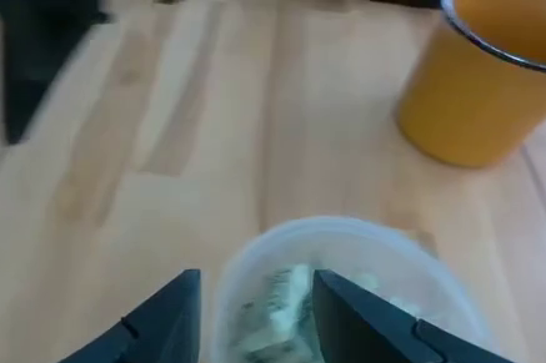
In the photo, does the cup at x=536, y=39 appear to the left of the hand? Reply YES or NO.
NO
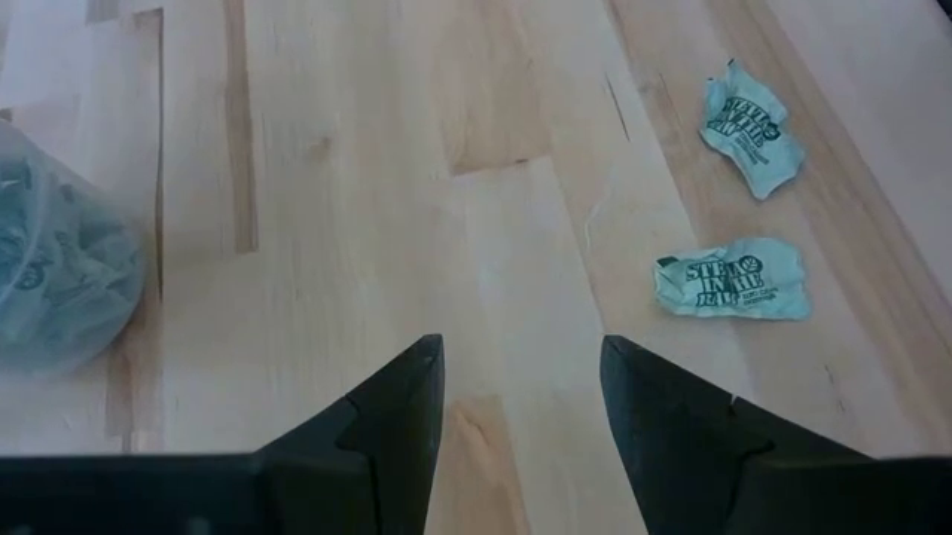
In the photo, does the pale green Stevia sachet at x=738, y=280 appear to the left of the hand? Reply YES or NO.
NO
